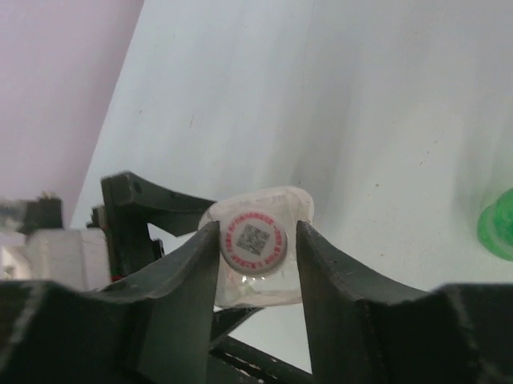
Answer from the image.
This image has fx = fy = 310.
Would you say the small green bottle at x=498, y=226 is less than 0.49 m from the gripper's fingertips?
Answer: Yes.
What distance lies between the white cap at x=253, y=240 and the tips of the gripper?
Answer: 0.012 m.
